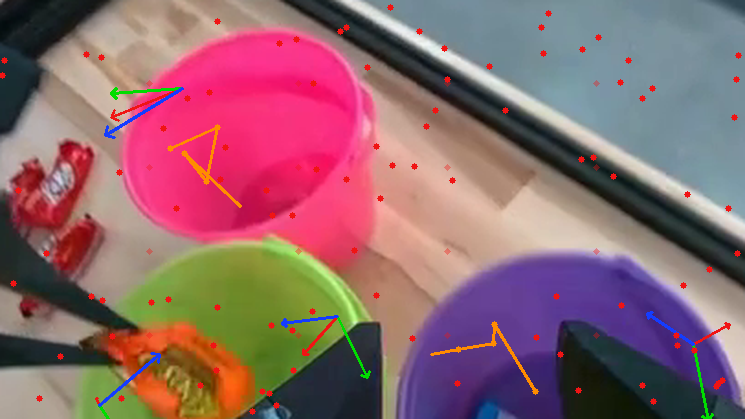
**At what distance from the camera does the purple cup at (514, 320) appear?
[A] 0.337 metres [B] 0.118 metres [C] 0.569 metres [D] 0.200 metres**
A

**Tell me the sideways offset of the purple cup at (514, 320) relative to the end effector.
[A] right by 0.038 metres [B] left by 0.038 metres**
A

